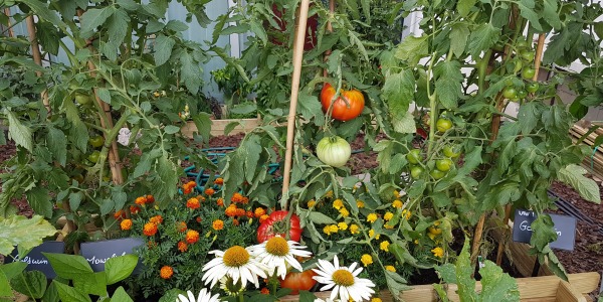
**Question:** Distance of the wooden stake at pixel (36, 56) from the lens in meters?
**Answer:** ~1.42m.

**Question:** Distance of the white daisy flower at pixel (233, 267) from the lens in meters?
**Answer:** ~1.04m.

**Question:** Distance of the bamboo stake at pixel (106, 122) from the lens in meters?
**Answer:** ~1.43m.

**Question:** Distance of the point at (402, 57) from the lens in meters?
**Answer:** ~1.32m.

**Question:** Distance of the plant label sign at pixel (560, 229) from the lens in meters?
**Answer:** ~1.46m.

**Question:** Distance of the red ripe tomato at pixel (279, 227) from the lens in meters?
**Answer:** ~1.36m.

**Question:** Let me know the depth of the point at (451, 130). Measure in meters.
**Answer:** ~1.40m.

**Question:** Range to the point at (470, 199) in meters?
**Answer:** ~1.39m.

